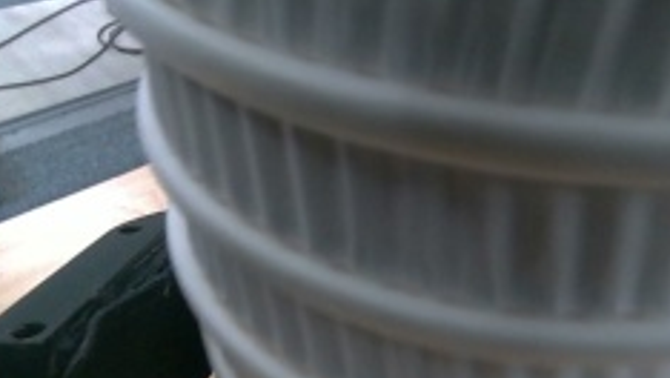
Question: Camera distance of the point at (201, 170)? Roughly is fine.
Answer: 6 cm

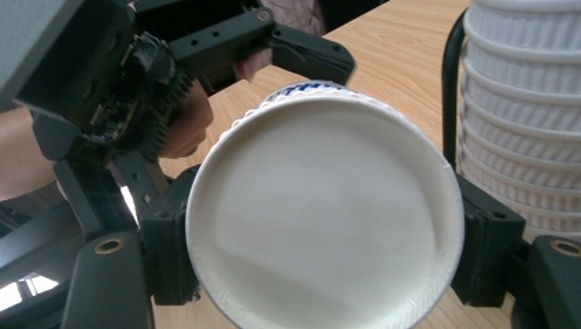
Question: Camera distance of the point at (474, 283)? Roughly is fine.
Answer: 7 cm

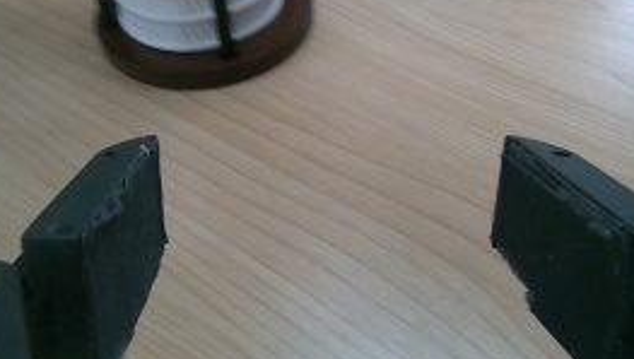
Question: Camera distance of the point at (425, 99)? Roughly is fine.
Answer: 22 cm

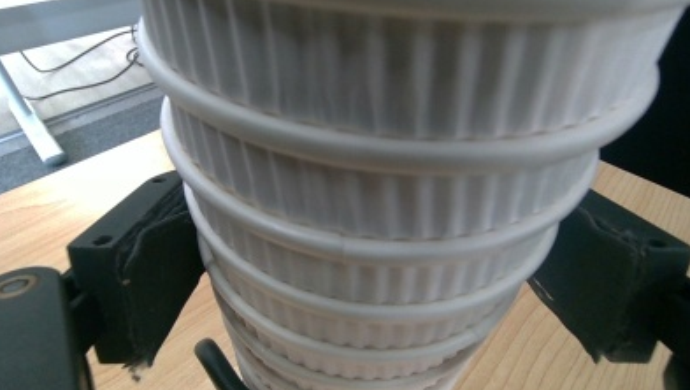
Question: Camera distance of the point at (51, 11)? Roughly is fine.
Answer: 133 cm

